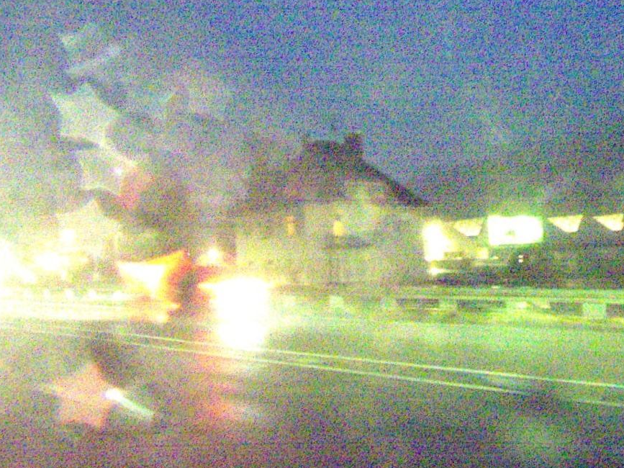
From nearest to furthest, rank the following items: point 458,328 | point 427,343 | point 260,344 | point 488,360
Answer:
point 488,360 < point 427,343 < point 260,344 < point 458,328

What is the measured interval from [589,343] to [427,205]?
5470cm

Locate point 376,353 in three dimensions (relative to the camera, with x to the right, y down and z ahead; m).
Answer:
(1.06, 1.88, 11.58)

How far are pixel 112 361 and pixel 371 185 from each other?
52859 millimetres

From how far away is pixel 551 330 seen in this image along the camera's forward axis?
46.5ft

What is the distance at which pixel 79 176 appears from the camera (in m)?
32.7

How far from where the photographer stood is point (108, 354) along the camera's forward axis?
12880mm

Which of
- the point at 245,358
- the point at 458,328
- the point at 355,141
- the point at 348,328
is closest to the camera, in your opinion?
the point at 245,358

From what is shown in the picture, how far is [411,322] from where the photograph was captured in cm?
1831

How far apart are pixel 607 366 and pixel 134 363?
699cm

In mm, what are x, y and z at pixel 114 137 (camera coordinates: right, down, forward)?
(-808, -387, 3164)

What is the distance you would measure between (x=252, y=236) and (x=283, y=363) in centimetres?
5598

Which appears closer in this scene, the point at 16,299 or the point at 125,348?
the point at 125,348

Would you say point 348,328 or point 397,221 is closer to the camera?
point 348,328

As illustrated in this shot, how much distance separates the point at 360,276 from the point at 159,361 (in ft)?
158

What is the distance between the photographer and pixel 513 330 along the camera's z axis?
14.7 m

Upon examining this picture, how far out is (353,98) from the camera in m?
2.31

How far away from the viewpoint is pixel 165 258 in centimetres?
8327

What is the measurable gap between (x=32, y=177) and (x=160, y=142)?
31036mm

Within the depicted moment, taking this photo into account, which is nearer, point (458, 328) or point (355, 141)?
point (458, 328)

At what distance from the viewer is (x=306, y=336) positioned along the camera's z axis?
14315mm

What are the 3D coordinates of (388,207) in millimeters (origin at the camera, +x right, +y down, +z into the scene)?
(6872, -2270, 63481)

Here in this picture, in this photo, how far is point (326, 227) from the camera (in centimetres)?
6045
